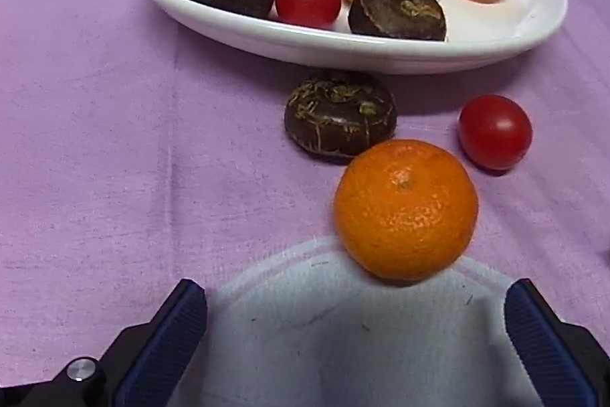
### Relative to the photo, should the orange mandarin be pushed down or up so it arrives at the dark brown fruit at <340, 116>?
Up

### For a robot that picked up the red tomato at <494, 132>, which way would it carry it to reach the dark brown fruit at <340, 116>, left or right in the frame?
Left

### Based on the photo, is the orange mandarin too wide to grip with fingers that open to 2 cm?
Yes

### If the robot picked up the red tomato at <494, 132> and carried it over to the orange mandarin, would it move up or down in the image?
Down

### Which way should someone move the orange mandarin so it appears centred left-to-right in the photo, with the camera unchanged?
Left

